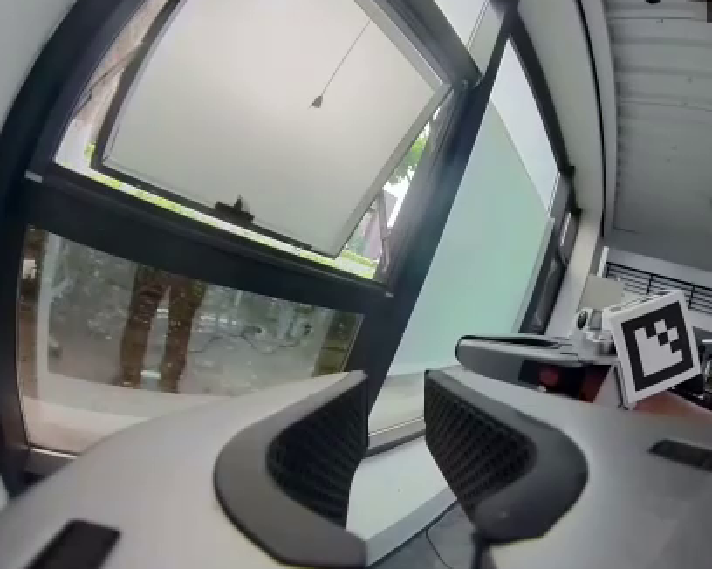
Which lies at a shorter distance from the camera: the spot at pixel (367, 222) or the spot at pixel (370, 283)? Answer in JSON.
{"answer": "spot at pixel (370, 283)"}
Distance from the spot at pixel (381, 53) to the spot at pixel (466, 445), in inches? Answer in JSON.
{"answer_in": 37.2}
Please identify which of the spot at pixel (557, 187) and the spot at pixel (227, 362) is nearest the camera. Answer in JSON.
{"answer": "spot at pixel (227, 362)"}
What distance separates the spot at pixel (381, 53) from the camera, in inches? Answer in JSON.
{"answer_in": 24.8}
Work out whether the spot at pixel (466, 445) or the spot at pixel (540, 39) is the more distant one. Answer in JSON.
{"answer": "spot at pixel (540, 39)"}
